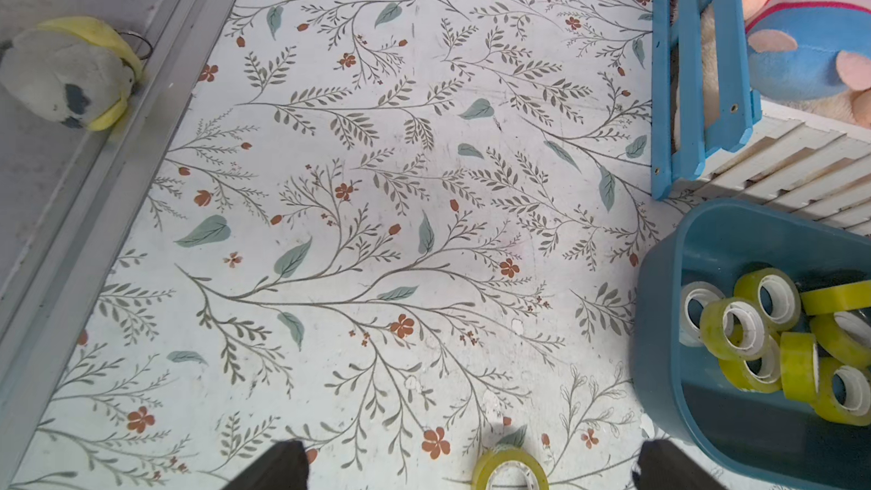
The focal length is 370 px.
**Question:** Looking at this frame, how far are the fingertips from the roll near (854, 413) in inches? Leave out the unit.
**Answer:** 14

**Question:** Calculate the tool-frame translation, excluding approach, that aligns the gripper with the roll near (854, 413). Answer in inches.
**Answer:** right by 11, down by 6

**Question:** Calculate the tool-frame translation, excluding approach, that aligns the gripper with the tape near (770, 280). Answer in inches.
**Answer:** right by 9, down by 3

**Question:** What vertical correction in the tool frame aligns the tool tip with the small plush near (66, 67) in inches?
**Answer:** up by 3

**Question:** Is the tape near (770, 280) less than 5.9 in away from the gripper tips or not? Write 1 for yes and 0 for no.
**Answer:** 0

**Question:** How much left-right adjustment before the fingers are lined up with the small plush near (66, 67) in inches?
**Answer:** left by 11

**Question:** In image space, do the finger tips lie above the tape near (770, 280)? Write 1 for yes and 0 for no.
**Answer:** 0

